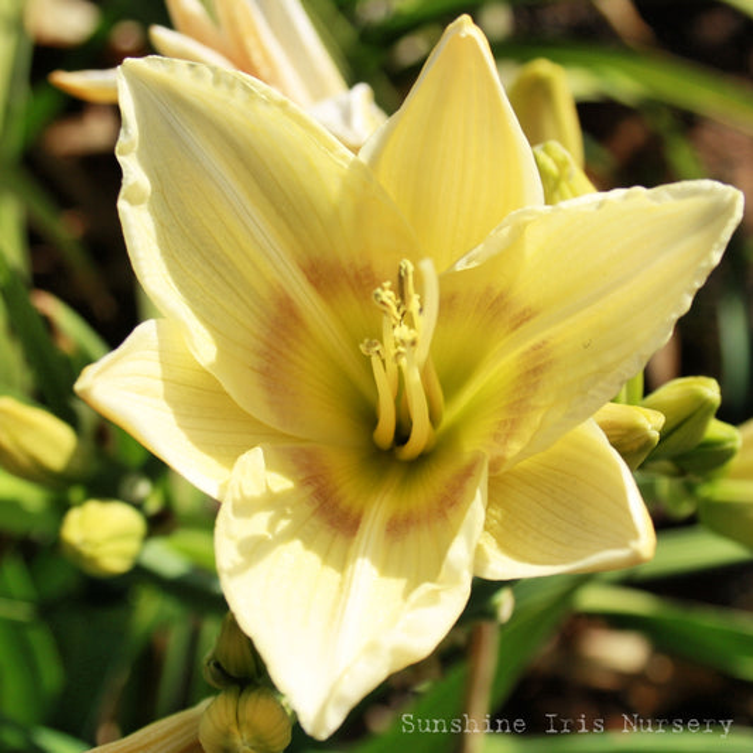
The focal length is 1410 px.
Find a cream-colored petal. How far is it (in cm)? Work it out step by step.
Position in the image: (256, 242)
Endpoints: (160, 58), (360, 437)
Apparent size = sqrt((360 - 160)^2 + (437 - 58)^2) = 429 px
Physical size ≈ 7.8 cm
Depth = focal length * physical size / apparent size = 1410 * 7.8 / 429 = 25.6 cm
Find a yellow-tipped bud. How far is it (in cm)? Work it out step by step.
Position in the image: (547, 106)
Endpoints: (526, 64), (578, 165)
Apparent size = sqrt((578 - 526)^2 + (165 - 64)^2) = 114 px
Physical size ≈ 2.4 cm
Depth = focal length * physical size / apparent size = 1410 * 2.4 / 114 = 29.7 cm
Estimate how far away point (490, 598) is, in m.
0.267
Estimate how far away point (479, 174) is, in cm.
25.4
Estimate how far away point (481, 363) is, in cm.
27.1
